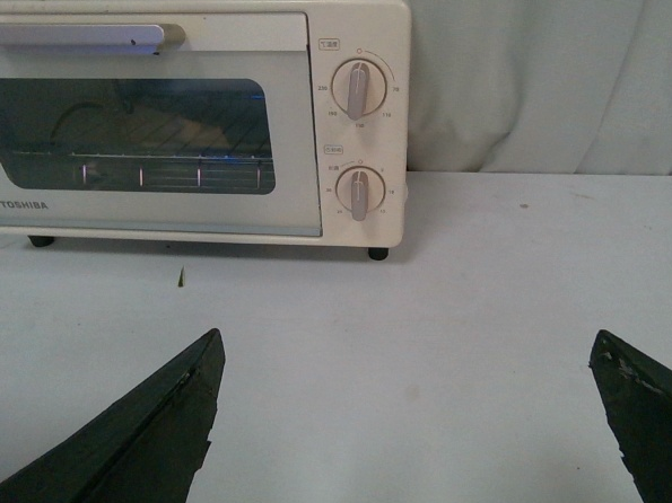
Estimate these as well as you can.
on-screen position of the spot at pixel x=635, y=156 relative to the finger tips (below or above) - Above
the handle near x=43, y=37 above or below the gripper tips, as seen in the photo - Above
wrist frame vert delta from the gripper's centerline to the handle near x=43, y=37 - Up: 4.0 centimetres
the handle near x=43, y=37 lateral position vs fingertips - Left: 21.0 centimetres
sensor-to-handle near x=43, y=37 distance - 28.1 centimetres
